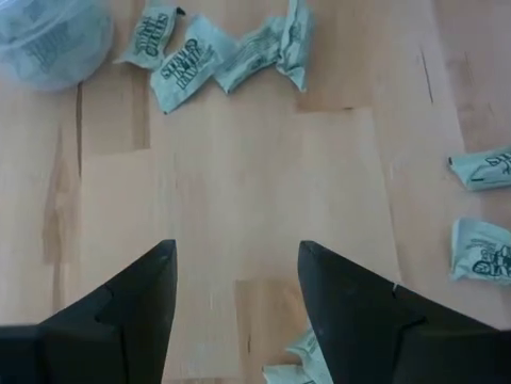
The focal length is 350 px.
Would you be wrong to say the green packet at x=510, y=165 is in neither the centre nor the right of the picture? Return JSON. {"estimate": "yes"}
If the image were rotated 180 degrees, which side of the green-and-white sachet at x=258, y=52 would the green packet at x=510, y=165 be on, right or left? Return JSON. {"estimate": "left"}
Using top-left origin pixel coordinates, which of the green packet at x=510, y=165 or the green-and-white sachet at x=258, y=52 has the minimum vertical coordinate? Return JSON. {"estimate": "the green-and-white sachet"}
